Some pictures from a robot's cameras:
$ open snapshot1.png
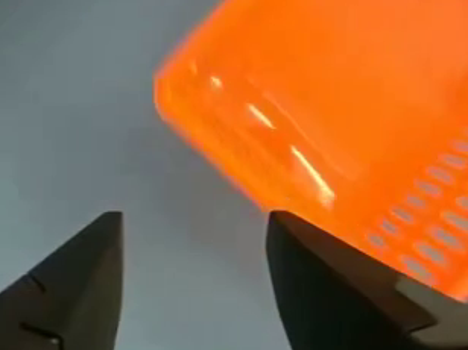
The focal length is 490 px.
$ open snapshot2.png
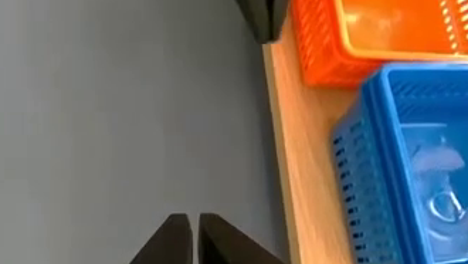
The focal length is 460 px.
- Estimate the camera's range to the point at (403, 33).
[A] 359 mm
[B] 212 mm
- [A]
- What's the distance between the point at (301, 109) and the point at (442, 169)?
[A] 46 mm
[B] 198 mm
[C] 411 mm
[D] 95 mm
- [D]
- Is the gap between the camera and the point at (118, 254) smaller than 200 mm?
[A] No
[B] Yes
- [A]
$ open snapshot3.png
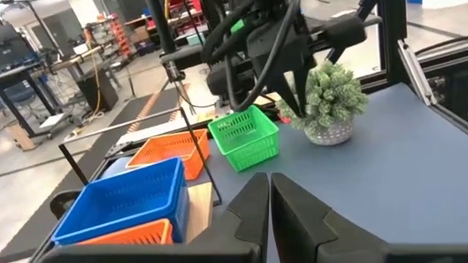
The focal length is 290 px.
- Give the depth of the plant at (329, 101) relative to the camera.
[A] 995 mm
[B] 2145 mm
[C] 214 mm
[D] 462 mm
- [D]
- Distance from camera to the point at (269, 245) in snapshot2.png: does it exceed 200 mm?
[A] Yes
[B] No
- [A]
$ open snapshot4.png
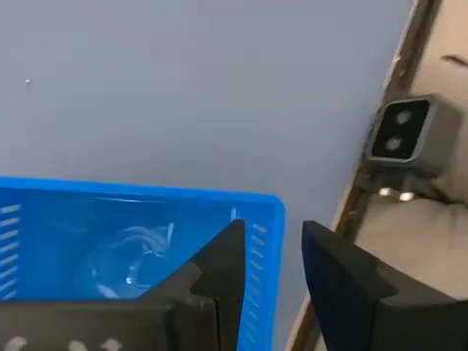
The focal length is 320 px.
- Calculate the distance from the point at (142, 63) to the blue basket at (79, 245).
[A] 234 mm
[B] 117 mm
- [B]
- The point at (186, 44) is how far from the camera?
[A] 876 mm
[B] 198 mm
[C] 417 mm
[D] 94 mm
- [B]
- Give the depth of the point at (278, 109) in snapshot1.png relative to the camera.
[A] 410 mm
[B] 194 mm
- [B]
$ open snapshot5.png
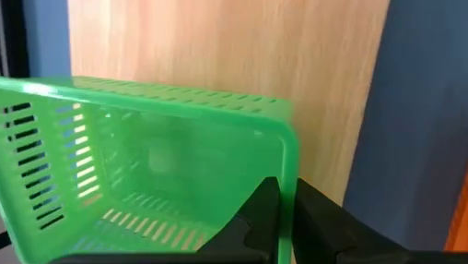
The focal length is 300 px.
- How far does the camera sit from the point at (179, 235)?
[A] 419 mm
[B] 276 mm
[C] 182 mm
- [C]
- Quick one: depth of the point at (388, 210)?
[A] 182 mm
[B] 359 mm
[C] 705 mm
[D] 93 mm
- [A]
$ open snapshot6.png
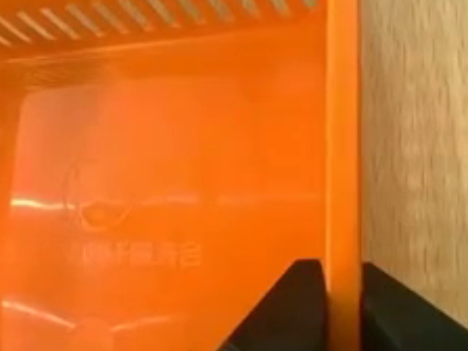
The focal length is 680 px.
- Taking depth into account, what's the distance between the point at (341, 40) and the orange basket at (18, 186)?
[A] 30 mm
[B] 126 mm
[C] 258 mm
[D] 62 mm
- [B]
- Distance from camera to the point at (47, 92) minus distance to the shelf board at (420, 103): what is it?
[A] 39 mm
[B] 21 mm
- [A]
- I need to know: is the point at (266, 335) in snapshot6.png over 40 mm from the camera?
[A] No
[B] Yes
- [B]
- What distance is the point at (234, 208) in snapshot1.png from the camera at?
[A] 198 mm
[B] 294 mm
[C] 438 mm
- [A]
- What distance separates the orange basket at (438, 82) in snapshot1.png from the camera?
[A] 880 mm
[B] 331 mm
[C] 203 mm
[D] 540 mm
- [C]
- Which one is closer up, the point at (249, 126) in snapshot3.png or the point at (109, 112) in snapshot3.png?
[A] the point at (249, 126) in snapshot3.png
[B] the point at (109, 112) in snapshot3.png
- [A]
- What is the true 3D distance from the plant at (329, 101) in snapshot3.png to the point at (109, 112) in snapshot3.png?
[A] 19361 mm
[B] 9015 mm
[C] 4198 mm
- [C]
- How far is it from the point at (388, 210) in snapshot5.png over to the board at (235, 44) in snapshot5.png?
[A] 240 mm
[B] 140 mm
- [B]
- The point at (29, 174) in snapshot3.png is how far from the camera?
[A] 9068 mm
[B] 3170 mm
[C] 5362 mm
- [B]
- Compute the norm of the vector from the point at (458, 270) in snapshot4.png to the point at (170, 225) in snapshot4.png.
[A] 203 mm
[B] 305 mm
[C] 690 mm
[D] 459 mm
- [D]
